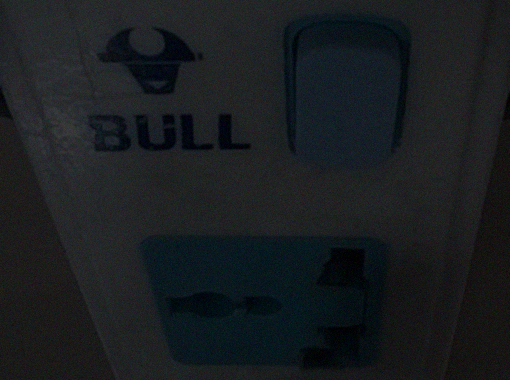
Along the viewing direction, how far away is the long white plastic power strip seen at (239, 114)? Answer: roughly 8.5cm
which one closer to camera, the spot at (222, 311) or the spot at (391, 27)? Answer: the spot at (391, 27)
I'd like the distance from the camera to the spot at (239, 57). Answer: roughly 8.0cm
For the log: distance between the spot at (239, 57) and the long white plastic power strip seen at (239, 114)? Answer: roughly 0.8cm
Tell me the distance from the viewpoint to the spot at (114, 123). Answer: roughly 8.8cm
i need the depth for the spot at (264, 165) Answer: roughly 9.1cm
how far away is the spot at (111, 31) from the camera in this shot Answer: roughly 7.9cm
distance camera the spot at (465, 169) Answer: roughly 9.0cm
